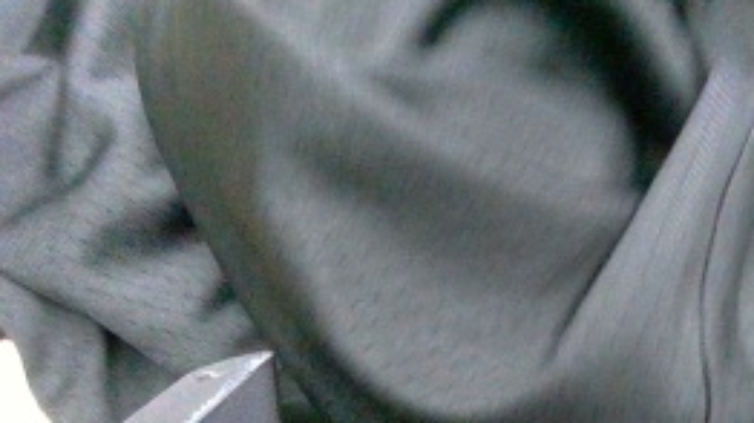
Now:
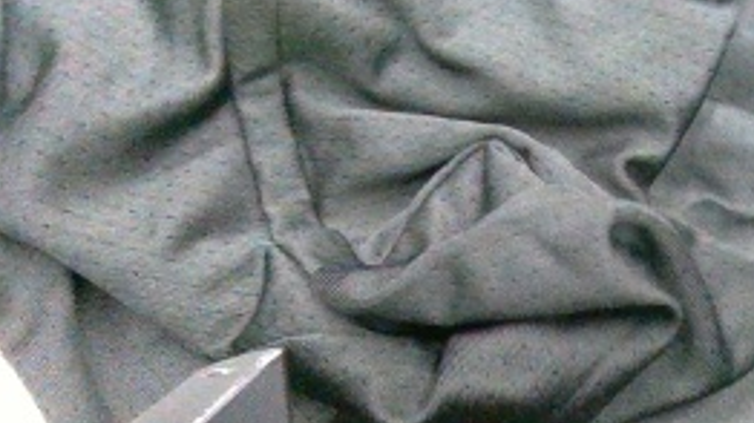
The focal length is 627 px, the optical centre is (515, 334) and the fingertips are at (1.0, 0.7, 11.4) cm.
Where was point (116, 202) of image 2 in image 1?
[152, 270]
